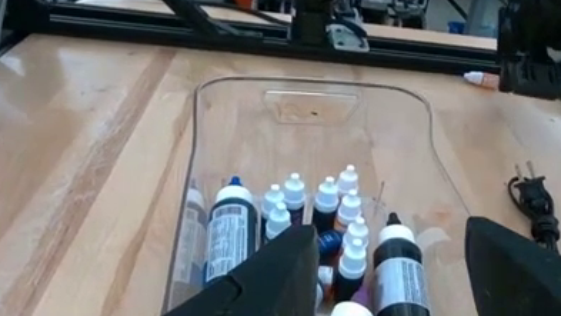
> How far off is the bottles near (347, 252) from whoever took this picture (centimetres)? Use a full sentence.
The camera is separated from the bottles near (347, 252) by 28.6 cm.
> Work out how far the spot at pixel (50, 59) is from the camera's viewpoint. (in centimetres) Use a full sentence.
From the viewpoint of this photo, the spot at pixel (50, 59) is 57.2 cm away.
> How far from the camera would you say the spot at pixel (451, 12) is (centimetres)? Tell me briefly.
The spot at pixel (451, 12) sits 336.4 cm from the camera.
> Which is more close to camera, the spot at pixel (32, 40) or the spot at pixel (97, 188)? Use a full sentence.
Of the spot at pixel (97, 188) and the spot at pixel (32, 40), the one nearer the lens is the spot at pixel (97, 188).
